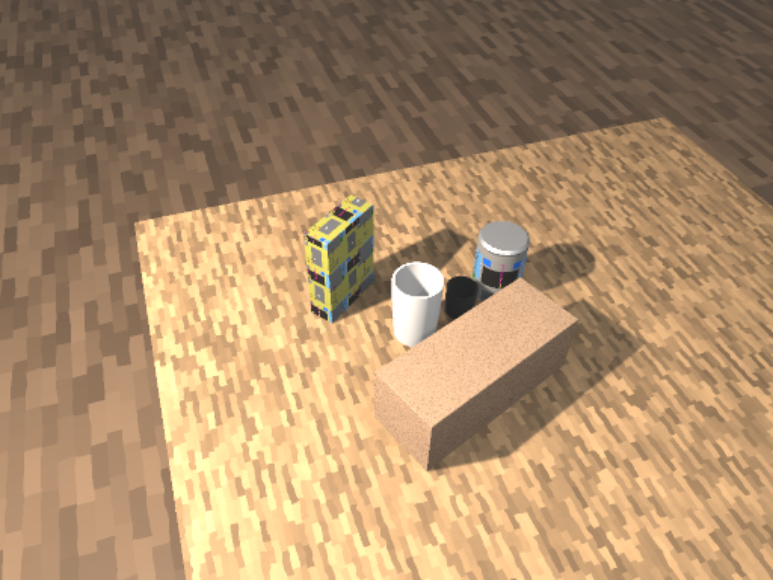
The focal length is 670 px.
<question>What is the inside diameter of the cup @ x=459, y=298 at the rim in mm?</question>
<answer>45</answer>
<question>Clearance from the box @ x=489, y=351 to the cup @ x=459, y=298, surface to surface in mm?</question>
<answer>45</answer>
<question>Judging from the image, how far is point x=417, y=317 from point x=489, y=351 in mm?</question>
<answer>123</answer>
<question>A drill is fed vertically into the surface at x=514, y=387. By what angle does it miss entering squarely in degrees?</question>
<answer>90</answer>
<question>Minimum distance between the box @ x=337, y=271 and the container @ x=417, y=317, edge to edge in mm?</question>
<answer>72</answer>
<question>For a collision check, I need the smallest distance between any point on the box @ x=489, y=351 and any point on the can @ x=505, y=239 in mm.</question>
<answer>37</answer>
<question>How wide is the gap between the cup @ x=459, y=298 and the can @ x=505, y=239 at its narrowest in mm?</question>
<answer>13</answer>
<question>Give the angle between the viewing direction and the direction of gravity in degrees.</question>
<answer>44</answer>
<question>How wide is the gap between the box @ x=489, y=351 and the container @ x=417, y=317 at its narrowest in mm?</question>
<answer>44</answer>
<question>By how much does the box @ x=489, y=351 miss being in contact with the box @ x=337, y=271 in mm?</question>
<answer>166</answer>
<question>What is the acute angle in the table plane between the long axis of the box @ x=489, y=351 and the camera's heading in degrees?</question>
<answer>49</answer>
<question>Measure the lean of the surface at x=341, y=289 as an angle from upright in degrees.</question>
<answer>0</answer>
